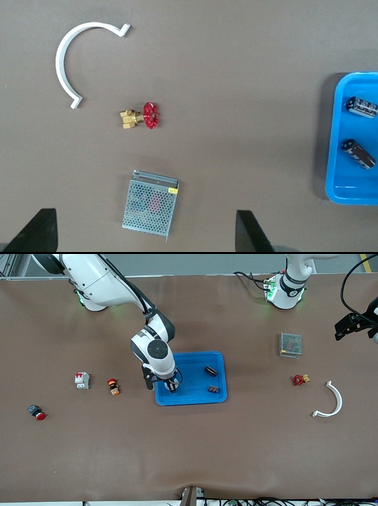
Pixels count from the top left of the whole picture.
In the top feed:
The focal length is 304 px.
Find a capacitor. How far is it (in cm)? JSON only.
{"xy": [358, 153], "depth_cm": 58.8}
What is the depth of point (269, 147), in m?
0.624
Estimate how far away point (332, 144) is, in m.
0.578
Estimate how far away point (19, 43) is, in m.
0.614
